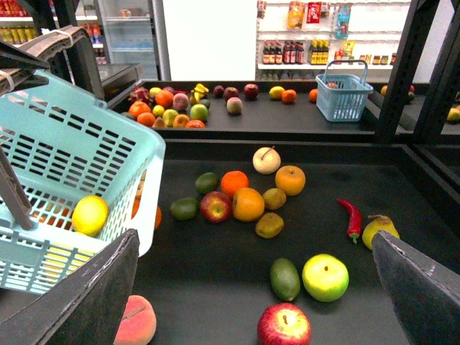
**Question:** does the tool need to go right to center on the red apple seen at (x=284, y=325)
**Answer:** yes

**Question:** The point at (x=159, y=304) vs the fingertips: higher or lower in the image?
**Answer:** In the image, the point at (x=159, y=304) appears lower than the fingertips.

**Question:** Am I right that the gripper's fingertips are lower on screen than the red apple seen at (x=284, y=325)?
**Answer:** No.

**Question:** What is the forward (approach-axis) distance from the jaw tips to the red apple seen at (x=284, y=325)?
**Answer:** Projected onto the approach axis, the distance from the fingertips to the red apple seen at (x=284, y=325) comes to 17.9 cm.

